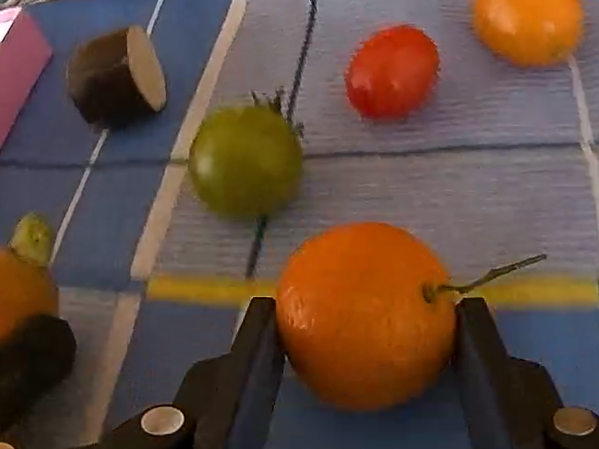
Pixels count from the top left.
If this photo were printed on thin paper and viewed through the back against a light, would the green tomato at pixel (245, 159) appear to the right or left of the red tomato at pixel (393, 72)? right
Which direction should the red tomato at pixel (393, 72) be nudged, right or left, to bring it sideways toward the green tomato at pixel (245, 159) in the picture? left
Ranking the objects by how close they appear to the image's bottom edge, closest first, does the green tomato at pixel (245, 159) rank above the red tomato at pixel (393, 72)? yes
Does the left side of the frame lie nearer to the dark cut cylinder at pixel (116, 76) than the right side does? yes
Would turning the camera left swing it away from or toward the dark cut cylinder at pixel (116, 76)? toward
